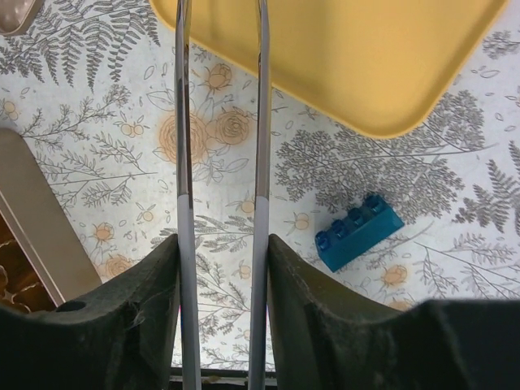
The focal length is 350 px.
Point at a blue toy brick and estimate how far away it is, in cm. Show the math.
Location: (354, 233)
Edge pixels: (320, 256), (390, 207)
Apparent size = √((390 − 320)² + (256 − 207)²) = 85 px
True size ≈ 6.2 cm
Distance = focal length × true size ÷ apparent size = 350 × 6.2 ÷ 85 = 25.5 cm
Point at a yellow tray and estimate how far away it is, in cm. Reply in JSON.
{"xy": [369, 56], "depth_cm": 24.8}
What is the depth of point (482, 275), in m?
0.29
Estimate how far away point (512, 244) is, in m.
0.28
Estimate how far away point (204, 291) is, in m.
0.33
